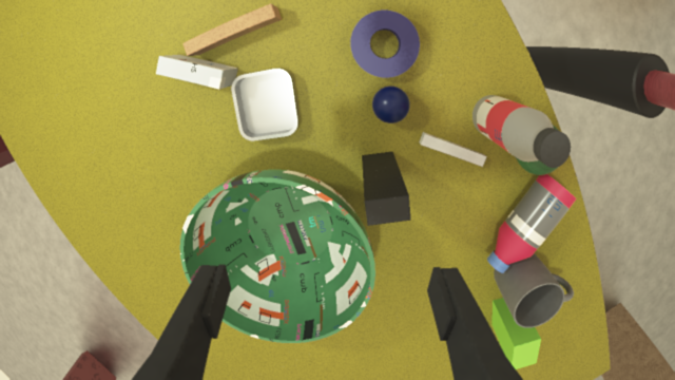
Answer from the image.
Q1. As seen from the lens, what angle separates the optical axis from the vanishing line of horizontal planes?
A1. 68 degrees

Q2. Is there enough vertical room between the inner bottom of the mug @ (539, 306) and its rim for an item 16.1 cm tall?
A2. no

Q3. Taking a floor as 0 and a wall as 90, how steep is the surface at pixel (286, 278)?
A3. 51 degrees

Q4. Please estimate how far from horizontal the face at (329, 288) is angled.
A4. 61 degrees

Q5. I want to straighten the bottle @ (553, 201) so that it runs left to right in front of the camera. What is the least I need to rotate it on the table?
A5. 59 degrees

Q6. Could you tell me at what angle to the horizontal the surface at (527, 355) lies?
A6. 0 degrees

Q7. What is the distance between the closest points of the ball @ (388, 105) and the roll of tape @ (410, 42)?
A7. 0.9 cm

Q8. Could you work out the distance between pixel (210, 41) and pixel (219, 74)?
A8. 4.2 cm

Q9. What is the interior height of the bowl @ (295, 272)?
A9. 9.9 cm

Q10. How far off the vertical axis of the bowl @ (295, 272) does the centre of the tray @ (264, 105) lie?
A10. 15.6 cm

